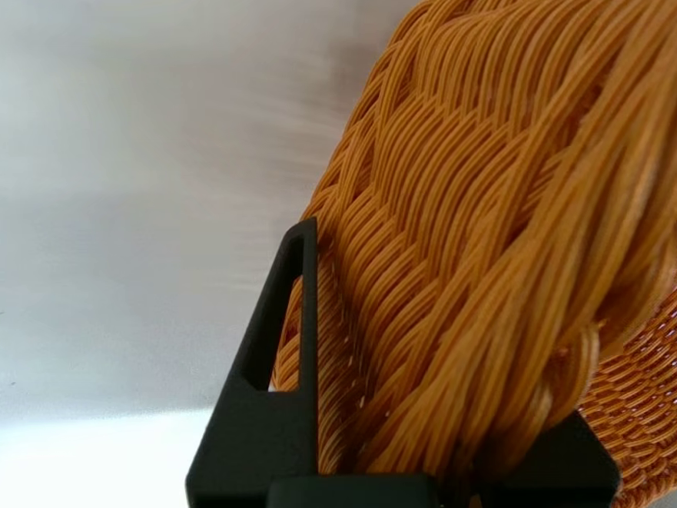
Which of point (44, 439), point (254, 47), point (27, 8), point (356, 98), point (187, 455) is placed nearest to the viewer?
point (27, 8)

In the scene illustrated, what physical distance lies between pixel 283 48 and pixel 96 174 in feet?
0.226

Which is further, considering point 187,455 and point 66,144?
point 187,455

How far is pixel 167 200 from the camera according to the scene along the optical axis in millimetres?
163

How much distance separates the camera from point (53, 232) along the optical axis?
153 mm

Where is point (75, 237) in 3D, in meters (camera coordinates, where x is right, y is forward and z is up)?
(-0.084, 0.157, 0.005)

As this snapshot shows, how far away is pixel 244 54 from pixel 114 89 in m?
0.039

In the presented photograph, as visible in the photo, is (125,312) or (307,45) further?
(125,312)

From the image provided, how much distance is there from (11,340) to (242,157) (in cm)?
10.0

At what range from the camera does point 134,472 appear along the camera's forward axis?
22.6cm

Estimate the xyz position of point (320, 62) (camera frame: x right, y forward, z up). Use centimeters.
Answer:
(-0.6, 16.1, 6.2)

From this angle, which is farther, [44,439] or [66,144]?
[44,439]

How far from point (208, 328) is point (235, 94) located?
0.308 feet

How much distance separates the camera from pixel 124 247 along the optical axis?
165 mm

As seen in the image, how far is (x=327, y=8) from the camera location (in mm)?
152

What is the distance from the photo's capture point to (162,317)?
0.613ft

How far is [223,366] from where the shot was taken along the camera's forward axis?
0.213 metres

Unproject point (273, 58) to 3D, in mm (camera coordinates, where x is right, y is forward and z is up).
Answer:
(-20, 153, 60)

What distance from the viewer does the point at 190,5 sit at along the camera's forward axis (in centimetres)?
13.6

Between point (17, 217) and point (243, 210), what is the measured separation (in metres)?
0.070

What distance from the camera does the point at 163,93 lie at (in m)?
0.145

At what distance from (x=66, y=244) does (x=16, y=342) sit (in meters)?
0.042

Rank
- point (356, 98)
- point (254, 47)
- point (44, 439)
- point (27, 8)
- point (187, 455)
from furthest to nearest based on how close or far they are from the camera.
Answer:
1. point (187, 455)
2. point (44, 439)
3. point (356, 98)
4. point (254, 47)
5. point (27, 8)
